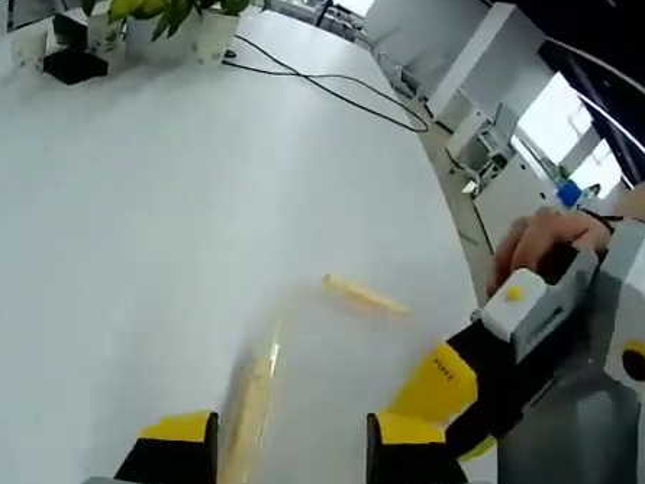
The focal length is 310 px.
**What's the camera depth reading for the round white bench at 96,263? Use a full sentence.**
In camera coordinates, the round white bench at 96,263 has a depth of 17.8 centimetres.

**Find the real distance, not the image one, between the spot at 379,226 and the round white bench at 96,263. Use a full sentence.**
Measured in 3D, the distance from the spot at 379,226 to the round white bench at 96,263 is 29.3 centimetres.

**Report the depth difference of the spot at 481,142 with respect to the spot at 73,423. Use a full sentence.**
Seen from the camera, the spot at 481,142 lies further off than the spot at 73,423 by about 273.7 centimetres.

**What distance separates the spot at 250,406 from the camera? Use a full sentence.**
The distance from the camera to the spot at 250,406 is 17.1 centimetres.

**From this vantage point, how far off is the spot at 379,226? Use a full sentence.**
The estimated depth of the spot at 379,226 from the camera is 35.8 centimetres.

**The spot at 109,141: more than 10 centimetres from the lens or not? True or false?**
True.

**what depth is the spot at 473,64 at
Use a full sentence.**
The camera's distance to the spot at 473,64 comes out to 365.1 centimetres.

